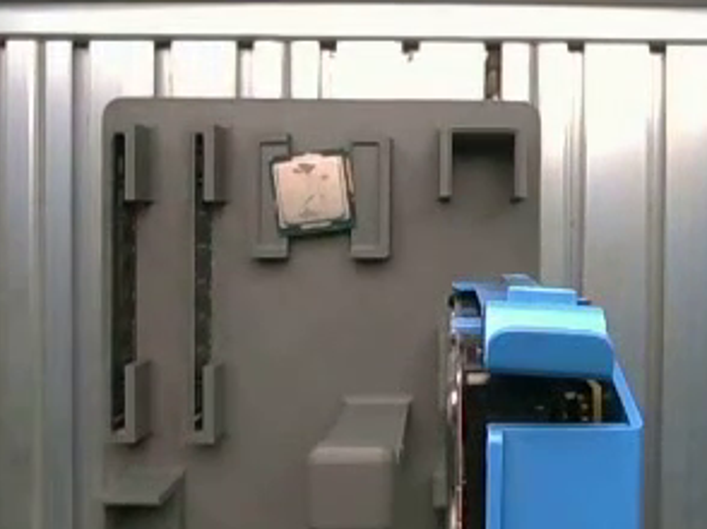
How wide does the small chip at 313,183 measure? roughly 0.036 m
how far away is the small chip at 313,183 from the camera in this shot roughly 0.440 m
